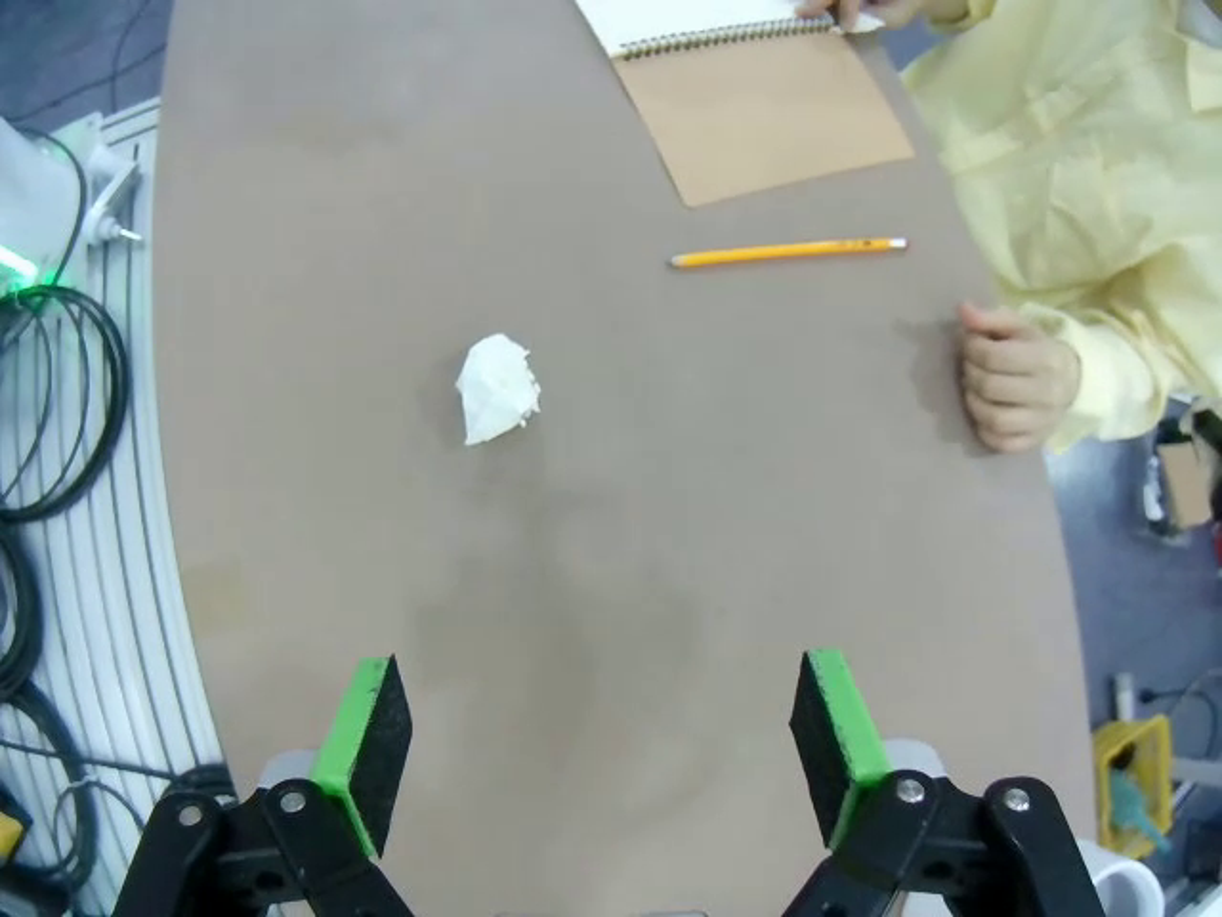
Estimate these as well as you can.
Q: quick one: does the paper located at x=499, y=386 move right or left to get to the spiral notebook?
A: right
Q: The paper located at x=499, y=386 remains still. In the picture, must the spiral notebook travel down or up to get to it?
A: down
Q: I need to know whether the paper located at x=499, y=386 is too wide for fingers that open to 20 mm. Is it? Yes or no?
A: Yes.
